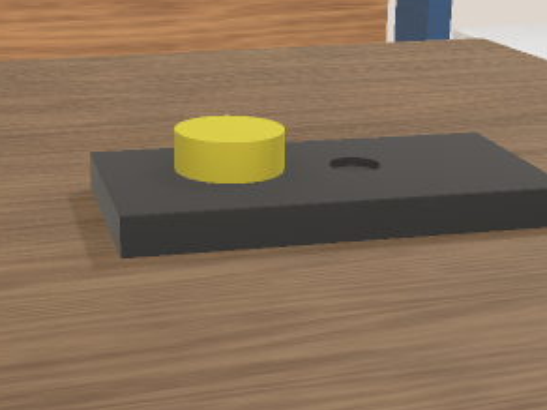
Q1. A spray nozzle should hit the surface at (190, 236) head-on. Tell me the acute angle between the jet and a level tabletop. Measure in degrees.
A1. Roughly 0 degrees

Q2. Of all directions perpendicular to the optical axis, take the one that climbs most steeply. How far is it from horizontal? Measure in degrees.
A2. Roughly 72 degrees

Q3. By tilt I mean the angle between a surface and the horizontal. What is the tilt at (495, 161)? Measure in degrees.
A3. Roughly 0 degrees

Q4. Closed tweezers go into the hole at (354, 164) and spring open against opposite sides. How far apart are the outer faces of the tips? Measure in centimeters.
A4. Roughly 2 centimetres

